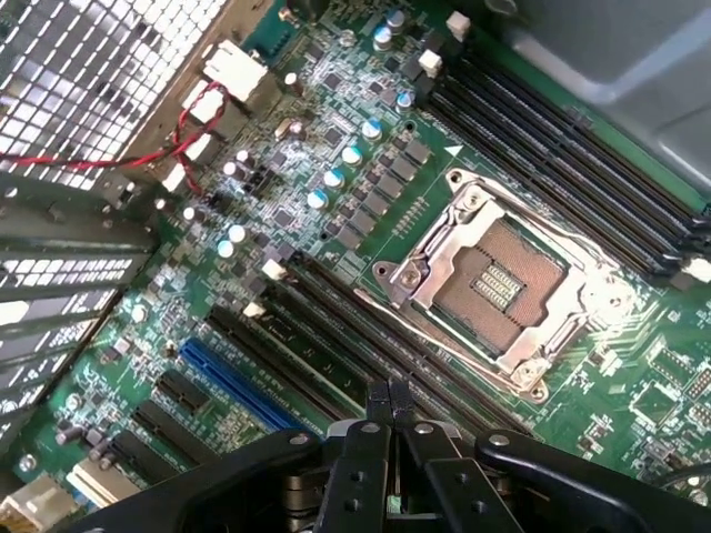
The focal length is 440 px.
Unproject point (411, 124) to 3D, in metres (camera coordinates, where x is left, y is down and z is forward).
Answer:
(-0.027, -0.070, 0.208)

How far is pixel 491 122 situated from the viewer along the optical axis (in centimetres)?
20.1

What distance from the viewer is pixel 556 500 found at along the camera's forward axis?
0.09 metres

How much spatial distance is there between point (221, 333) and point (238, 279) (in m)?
0.03

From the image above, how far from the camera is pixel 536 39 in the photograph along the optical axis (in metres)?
0.19

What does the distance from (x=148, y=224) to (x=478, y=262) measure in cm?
16.4

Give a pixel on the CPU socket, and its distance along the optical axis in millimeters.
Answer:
(501, 291), 205 millimeters

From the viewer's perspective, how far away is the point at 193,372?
220 mm

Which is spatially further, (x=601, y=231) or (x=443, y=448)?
(x=601, y=231)

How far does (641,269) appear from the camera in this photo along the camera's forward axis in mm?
197

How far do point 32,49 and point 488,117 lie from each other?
0.565 feet

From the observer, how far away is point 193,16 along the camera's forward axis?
0.17 metres

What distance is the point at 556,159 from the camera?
0.20 m

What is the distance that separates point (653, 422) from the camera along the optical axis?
0.664 ft

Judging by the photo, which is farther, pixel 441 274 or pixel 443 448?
pixel 441 274

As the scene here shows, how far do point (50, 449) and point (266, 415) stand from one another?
12.0 centimetres

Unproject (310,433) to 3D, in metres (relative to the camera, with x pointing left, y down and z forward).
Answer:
(0.011, 0.039, 0.105)

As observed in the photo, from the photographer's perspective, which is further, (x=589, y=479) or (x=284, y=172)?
(x=284, y=172)
